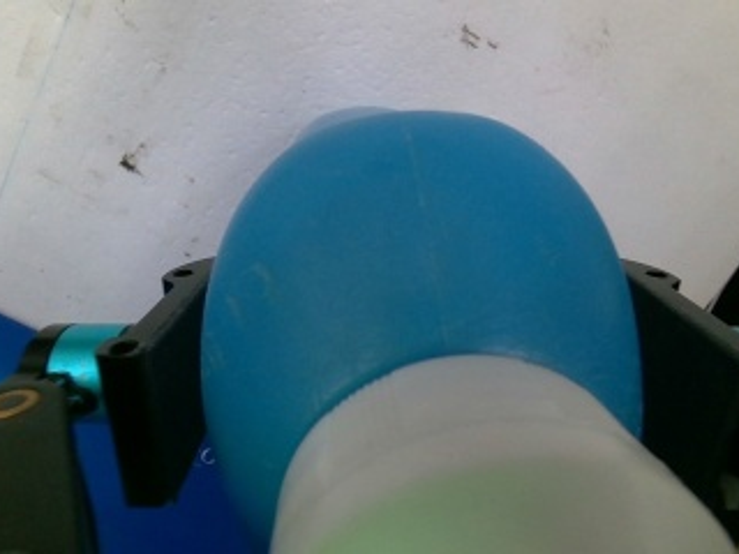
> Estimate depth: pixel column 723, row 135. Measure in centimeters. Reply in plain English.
Along the camera's viewing axis, pixel column 723, row 135 is 21.2 cm out.
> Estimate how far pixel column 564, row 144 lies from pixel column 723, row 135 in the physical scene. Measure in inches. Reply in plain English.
The 3D distance between pixel column 723, row 135 and pixel column 564, row 144 comes to 2.7 in.
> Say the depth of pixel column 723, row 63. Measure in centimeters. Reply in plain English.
The camera is separated from pixel column 723, row 63 by 20.4 cm.
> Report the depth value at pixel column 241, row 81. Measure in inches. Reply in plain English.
Seen from the camera, pixel column 241, row 81 lies at a depth of 7.7 in.
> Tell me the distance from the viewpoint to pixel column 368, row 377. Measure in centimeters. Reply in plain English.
Pixel column 368, row 377 sits 6.6 cm from the camera.
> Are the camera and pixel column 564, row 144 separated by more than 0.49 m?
no
